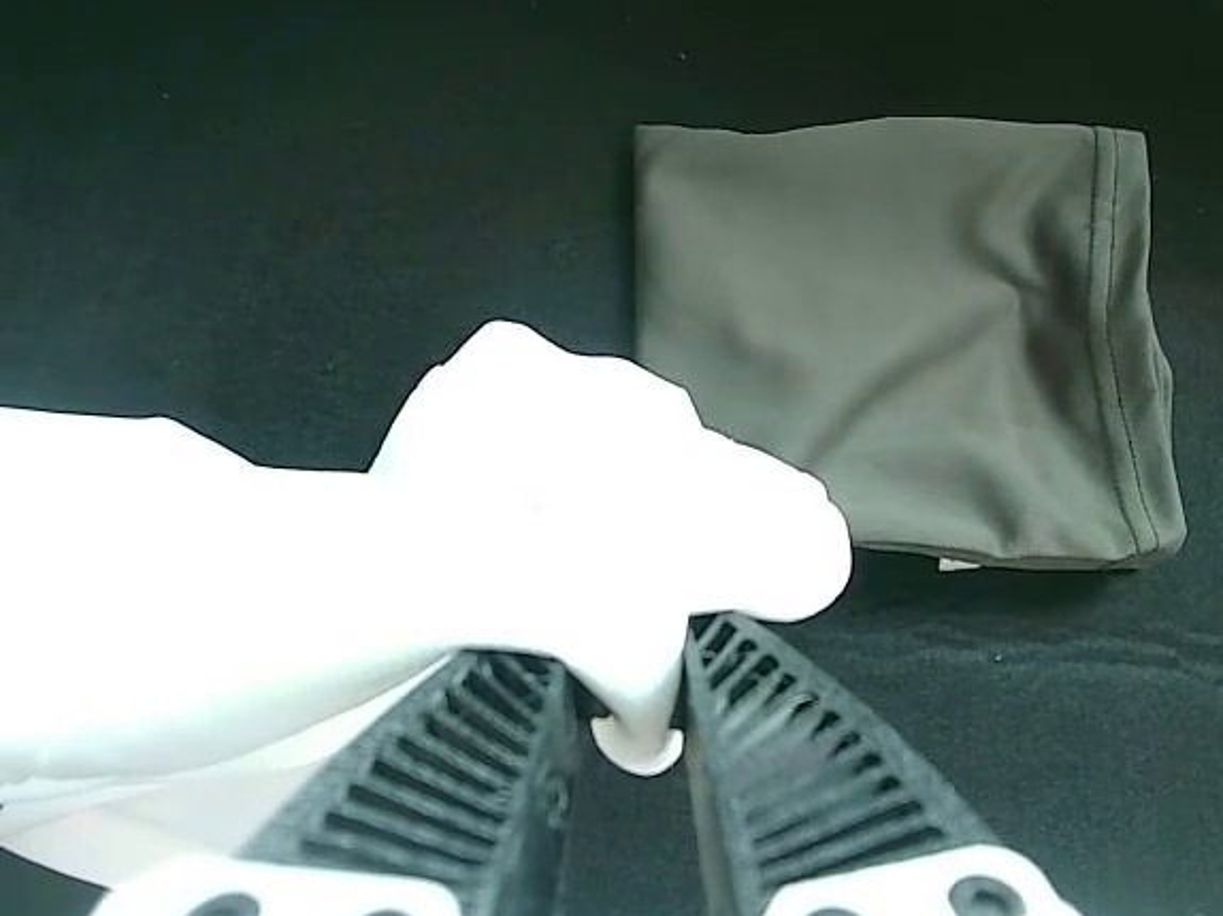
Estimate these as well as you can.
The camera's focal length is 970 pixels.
To tow the folded grey shirt @ column 895, row 331 toward the nearer side edge of the picture, do you pull it left? Return JSON. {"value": "no"}
Which side of the image is free of the folded grey shirt @ column 895, row 331, left or right? Return JSON. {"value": "left"}
